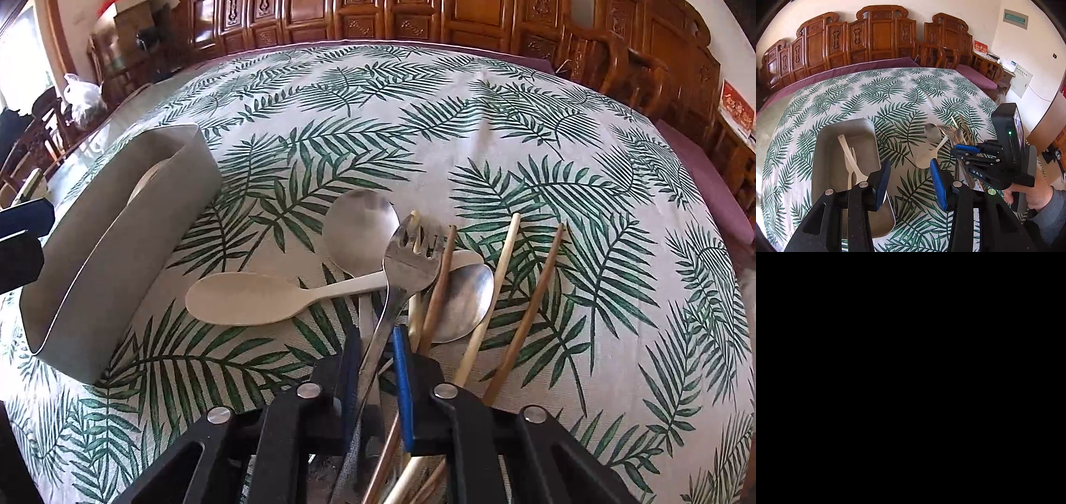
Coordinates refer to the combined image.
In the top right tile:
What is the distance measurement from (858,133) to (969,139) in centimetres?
26.8

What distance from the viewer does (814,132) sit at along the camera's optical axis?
24.9cm

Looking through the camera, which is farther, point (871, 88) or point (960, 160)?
point (871, 88)

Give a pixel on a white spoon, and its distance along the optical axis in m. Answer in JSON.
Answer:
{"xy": [849, 153], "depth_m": 0.197}

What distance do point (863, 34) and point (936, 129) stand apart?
46.27 inches

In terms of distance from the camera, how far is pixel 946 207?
0.064 meters

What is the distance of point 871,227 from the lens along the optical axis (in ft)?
0.460

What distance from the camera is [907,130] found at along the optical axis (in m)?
0.285

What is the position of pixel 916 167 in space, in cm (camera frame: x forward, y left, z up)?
(22.6, -1.1, -6.9)

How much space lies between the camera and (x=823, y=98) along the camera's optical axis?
35.0 cm

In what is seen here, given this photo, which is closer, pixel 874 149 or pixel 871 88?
pixel 874 149

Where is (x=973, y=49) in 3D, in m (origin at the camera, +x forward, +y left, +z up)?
(1.183, -0.859, 1.132)

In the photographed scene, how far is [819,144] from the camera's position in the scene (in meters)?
0.180

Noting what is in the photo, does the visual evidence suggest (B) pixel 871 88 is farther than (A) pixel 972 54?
No

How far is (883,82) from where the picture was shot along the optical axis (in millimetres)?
440

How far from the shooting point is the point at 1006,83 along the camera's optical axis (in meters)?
1.156

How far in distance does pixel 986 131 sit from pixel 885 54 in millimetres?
1132

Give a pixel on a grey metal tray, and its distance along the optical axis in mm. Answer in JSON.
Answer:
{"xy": [865, 126], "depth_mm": 232}

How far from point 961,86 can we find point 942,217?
526 mm
